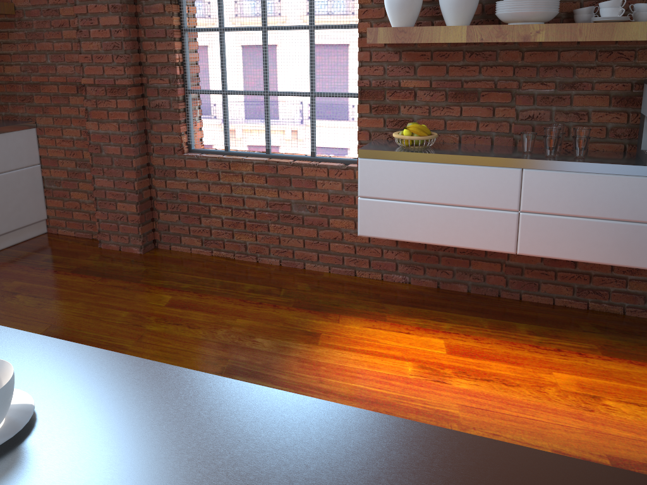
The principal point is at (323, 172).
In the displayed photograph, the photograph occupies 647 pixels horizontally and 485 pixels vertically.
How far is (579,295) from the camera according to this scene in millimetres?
2986

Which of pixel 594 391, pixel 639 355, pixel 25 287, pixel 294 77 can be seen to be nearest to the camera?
pixel 594 391

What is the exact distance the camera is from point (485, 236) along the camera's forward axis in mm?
2751

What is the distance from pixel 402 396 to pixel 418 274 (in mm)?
1099

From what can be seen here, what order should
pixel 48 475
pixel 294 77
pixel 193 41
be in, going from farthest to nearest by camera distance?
pixel 294 77, pixel 193 41, pixel 48 475

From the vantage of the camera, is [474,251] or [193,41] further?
[193,41]

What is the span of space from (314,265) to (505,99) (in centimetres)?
153

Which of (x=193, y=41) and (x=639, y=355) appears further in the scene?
(x=193, y=41)

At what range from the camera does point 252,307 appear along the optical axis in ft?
9.97

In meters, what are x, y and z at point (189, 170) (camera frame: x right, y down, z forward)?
(-0.90, -0.02, 3.73)

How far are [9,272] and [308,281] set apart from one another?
1924mm

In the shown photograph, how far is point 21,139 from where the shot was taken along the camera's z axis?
158 inches

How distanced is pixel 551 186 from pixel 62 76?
3301 millimetres

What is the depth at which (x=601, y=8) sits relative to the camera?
8.00 feet

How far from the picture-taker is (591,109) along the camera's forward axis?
9.11 feet

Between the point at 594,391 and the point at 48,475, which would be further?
the point at 594,391

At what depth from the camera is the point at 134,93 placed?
3.64 m

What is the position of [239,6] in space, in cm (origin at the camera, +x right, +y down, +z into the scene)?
(-104, -206, 690)

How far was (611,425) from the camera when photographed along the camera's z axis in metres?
2.07

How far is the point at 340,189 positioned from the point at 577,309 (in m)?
1.45

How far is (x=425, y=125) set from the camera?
2939 millimetres

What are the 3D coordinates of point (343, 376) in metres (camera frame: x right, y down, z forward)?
(0.09, 0.88, 2.40)

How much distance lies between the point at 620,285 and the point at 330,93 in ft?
6.21
